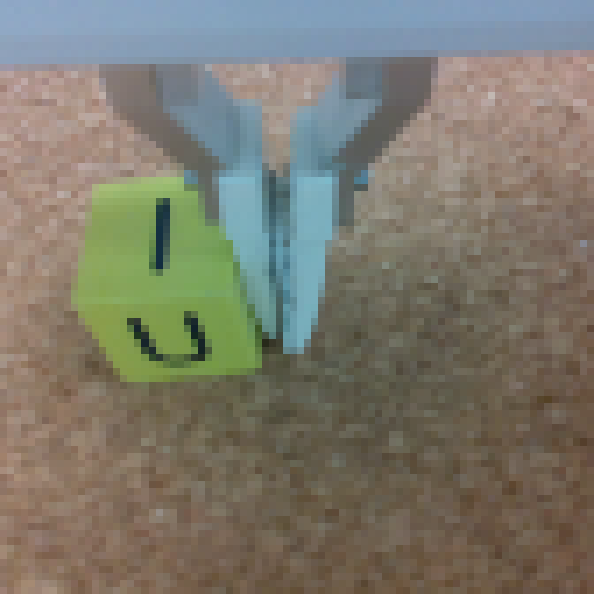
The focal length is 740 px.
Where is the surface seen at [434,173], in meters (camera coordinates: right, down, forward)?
(0.037, -0.036, 0.213)

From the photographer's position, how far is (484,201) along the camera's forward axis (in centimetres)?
20.5

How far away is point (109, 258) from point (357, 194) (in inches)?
2.89

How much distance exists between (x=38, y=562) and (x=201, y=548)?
3.5cm

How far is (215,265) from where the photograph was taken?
169mm

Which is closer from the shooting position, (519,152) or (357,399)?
(357,399)

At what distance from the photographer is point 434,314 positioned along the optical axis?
7.34 inches

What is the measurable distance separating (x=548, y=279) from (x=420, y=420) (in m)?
0.051

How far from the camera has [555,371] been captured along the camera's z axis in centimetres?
17.5

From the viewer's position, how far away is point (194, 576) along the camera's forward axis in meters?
0.156

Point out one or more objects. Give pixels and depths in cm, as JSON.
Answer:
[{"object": "yellow block", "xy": [166, 307], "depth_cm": 17.0}]

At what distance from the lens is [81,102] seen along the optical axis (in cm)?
24.2

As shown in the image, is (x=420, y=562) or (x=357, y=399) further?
(x=357, y=399)

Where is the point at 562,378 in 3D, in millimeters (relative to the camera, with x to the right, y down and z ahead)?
(60, 19, 174)

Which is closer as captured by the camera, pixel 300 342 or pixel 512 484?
pixel 512 484

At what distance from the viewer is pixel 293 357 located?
0.184 m

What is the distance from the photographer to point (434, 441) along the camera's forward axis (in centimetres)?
16.8

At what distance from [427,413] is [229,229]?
0.204ft
